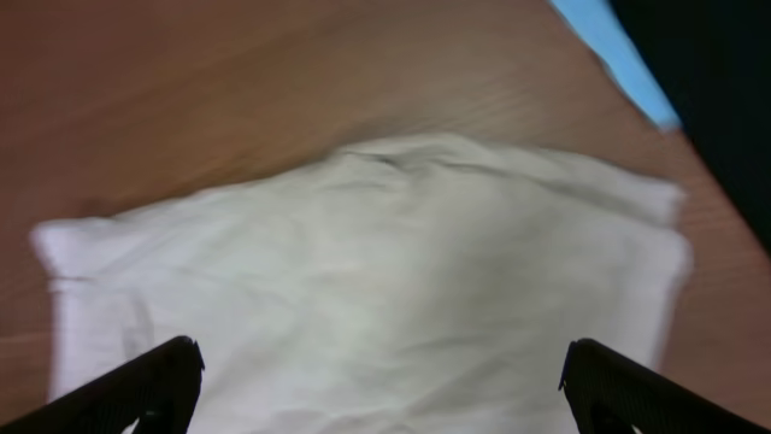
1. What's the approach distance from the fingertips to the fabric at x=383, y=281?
around 21.8 centimetres
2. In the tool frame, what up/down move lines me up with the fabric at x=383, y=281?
12.5 centimetres down
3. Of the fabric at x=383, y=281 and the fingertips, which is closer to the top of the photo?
the fabric at x=383, y=281
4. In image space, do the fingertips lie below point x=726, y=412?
no
